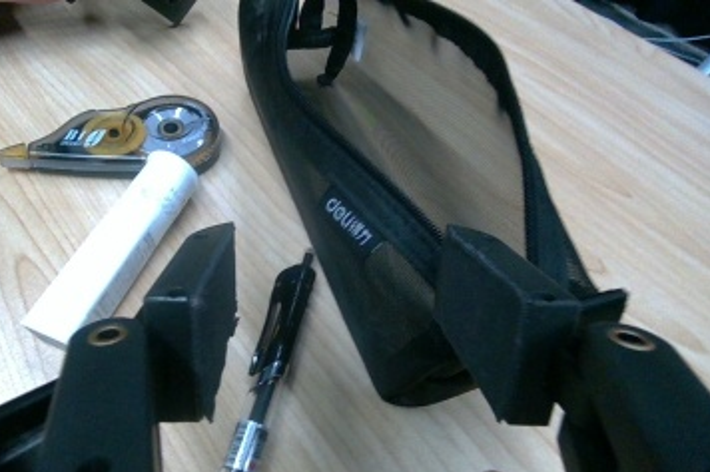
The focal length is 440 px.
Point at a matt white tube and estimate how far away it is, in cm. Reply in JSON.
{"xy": [82, 295], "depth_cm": 15.6}
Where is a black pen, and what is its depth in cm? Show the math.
Location: (294, 283)
Edges: (251, 360), (283, 370)
Size in pixels = √((283 - 251)² + (370 - 360)²) = 34 px
Real size ≈ 1.3 cm
Depth = focal length × real size / size in pixels = 440 × 1.3 / 34 = 16.8 cm
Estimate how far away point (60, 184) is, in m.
0.21
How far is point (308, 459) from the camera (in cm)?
15.2
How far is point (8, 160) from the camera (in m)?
0.20
